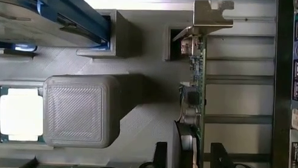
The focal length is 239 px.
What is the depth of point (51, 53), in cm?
23.4
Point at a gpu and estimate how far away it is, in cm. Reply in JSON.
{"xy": [200, 85], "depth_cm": 15.6}
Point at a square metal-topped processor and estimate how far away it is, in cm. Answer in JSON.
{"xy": [20, 115], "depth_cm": 22.3}
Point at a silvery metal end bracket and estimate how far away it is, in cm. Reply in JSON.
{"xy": [212, 16], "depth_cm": 10.9}
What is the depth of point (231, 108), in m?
0.239
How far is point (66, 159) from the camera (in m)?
0.240
